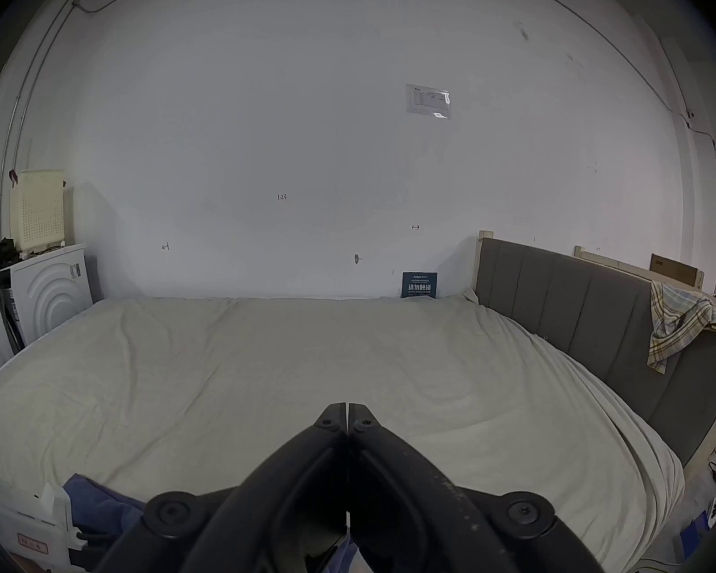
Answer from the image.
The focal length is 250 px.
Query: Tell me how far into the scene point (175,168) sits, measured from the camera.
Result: about 37.2 in
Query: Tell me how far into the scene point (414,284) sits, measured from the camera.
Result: about 47.6 in
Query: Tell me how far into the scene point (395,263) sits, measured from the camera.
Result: about 46.2 in
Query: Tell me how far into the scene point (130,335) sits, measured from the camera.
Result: about 24.6 in
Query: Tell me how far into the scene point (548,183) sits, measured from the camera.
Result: about 44.4 in
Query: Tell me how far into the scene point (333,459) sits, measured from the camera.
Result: about 2.9 in
